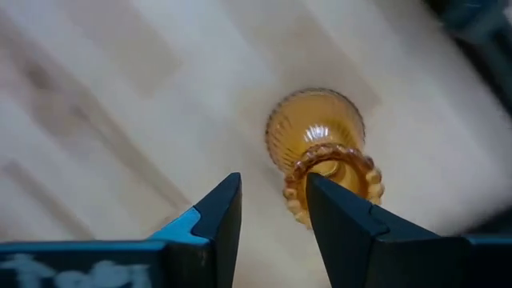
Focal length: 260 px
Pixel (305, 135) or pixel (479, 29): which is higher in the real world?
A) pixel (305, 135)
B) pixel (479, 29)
A
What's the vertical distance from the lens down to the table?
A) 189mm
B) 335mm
A
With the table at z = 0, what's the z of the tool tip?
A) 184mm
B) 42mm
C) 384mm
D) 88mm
D
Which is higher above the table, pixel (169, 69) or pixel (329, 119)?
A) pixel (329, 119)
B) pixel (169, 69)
A
